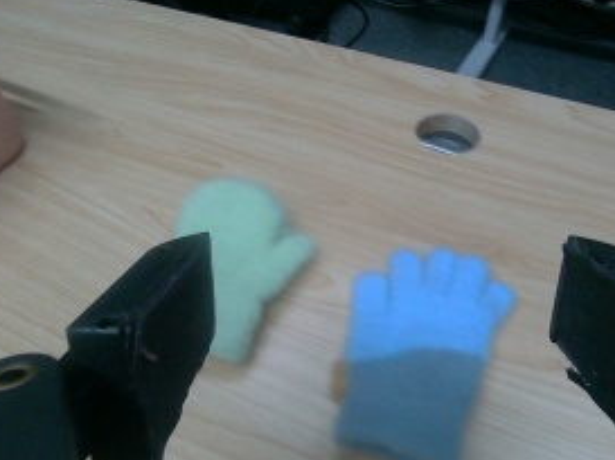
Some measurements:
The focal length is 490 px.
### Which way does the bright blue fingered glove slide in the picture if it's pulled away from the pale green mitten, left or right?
right

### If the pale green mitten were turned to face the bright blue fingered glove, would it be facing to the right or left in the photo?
right

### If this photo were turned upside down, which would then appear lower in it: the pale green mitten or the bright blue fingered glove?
the pale green mitten

